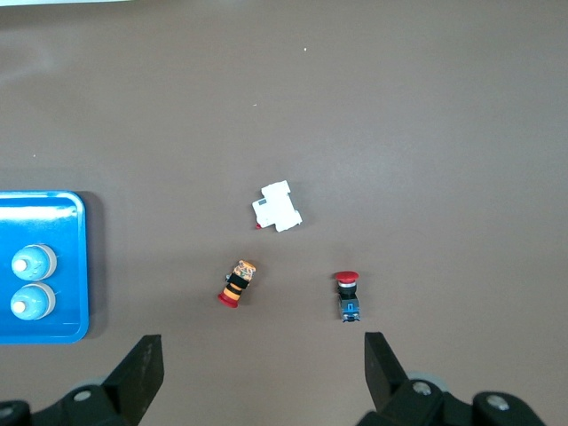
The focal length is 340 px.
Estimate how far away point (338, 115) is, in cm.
58.6
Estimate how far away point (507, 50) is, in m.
0.572
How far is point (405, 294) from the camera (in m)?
0.592
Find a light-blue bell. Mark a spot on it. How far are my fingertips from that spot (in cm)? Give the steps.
Where the fingertips would meet: pixel (263, 339), depth ~ 16.4 cm
Light-blue bell: pixel (34, 264), depth ~ 57.6 cm
Forward = object depth - fingertip depth = 57.6 - 16.4 = 41.2 cm
Right of the fingertips ~ -41.6 cm
Down from the fingertips ~ 2.4 cm
Total distance = sqrt(forward**2 + right**2 + down**2) = sqrt(41.2**2 + (-41.6)**2 + 2.4**2) = 58.6 cm
